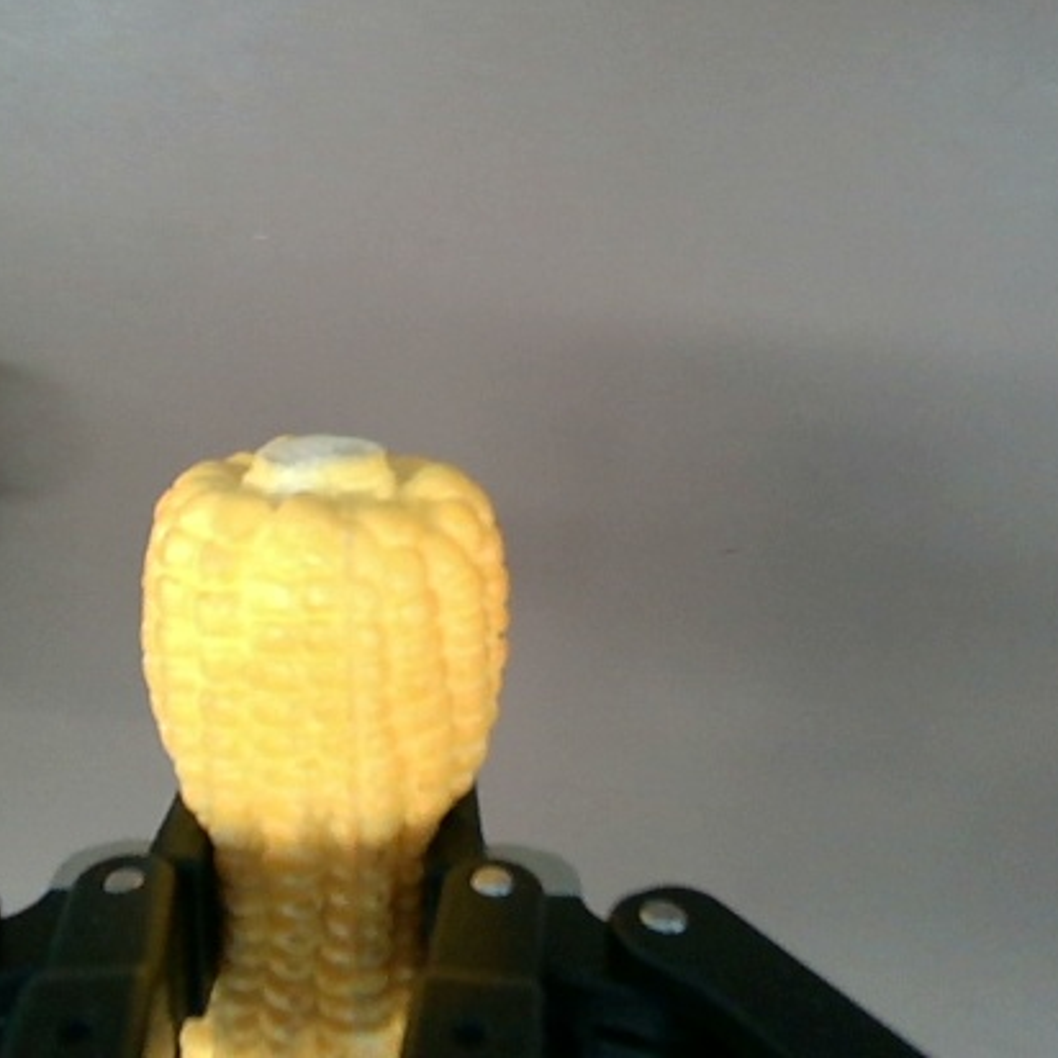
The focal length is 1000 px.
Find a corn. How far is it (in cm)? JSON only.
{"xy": [327, 571], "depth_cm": 12.0}
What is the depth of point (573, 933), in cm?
11.3
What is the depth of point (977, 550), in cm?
48.5
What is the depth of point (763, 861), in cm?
54.3
